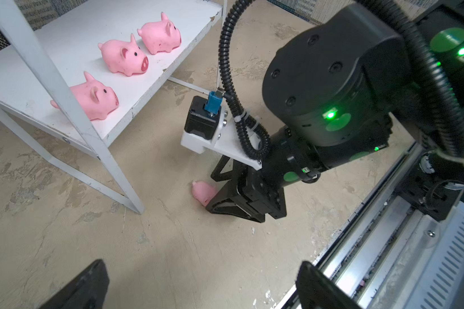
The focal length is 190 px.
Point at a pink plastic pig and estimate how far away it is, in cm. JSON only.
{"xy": [161, 36], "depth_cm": 21.7}
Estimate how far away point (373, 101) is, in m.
0.13
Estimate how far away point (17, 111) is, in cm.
18.5
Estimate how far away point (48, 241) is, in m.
0.28
